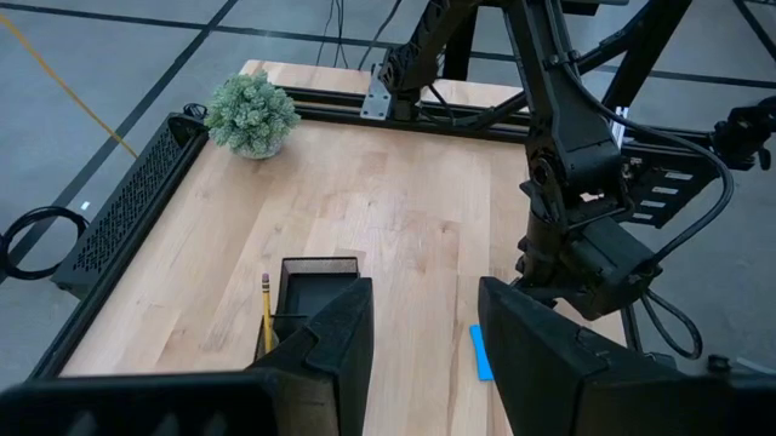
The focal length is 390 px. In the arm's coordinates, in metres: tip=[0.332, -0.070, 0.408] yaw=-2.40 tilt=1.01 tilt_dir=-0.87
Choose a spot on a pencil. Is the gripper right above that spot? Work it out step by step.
Pencil: pixel (267, 308)
Spot straight below the gripper: below the picture
Error right in the picture ≈ -0.130 m
Error up in the picture ≈ 0.139 m
Picture right, in the arm's axes = (cos(yaw), sin(yaw)) = (cos(-2.40), sin(-2.40)) = (-0.737, -0.675)
Picture up, in the arm's axes = (-sin(yaw), cos(yaw)) = (0.675, -0.737)
Move = error right × picture right + error up × picture up = -0.130 × (-0.737, -0.675) + 0.139 × (0.675, -0.737) = (0.190, -0.015) m
New position = tip + move = (0.332, -0.070) + (0.190, -0.015) = (0.522, -0.085) m
Length of the move = √(0.190² + (-0.015)²) = 0.191 m
Lined up (within 0.02 m)? 0.191 ≥ 0.02, so no
